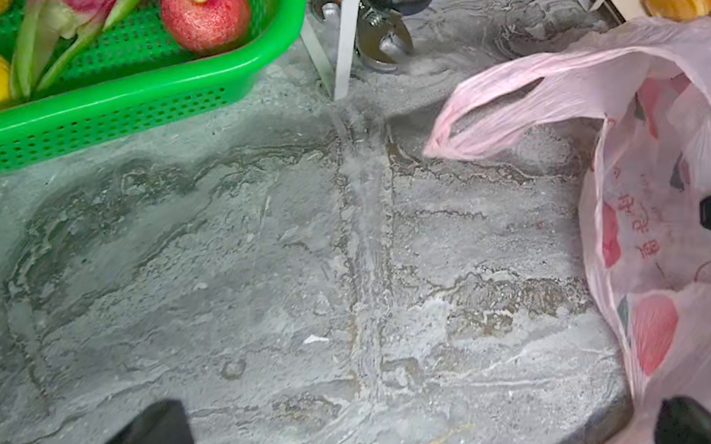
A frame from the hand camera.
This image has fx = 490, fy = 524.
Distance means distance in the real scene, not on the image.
dist the point at 592,413 to the point at 308,402: 19.4 cm
depth to the point at 592,413: 34.3 cm
distance camera to the point at 321,309: 34.7 cm
the point at 628,439 range from camera: 33.0 cm
the point at 355,394–the point at 661,250 distance: 23.4 cm
the point at 308,402 depth from viewpoint: 33.1 cm
the point at 661,250 observed depth: 33.5 cm
